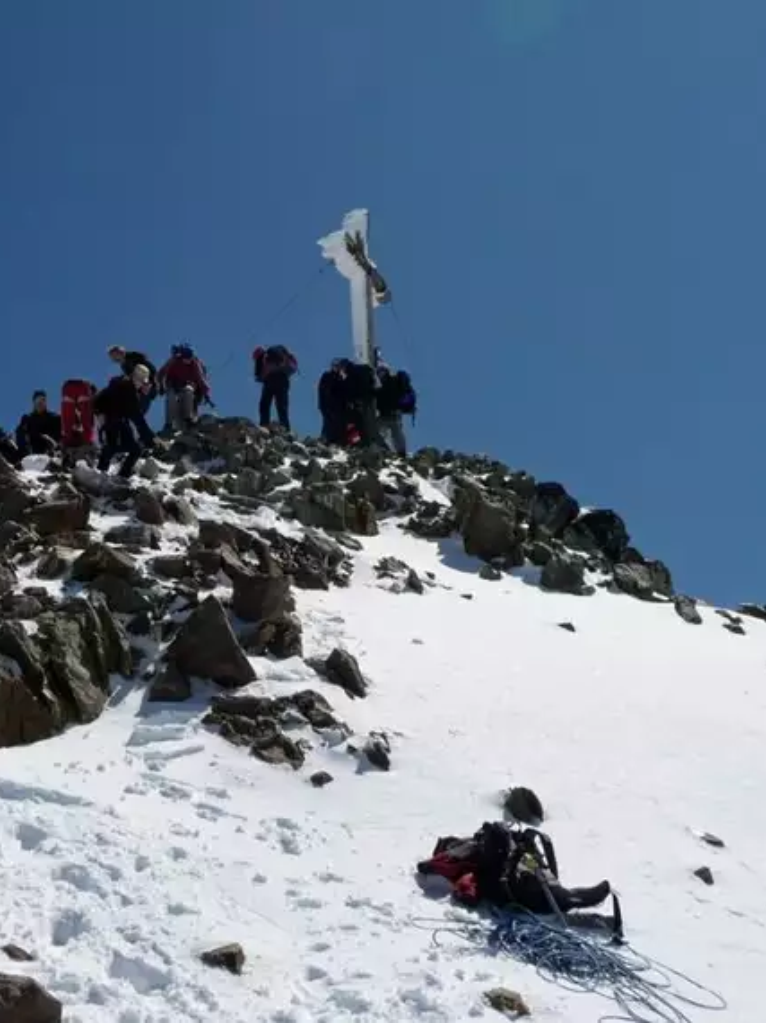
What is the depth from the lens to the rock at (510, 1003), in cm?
705.1
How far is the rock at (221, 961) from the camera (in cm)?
702.3
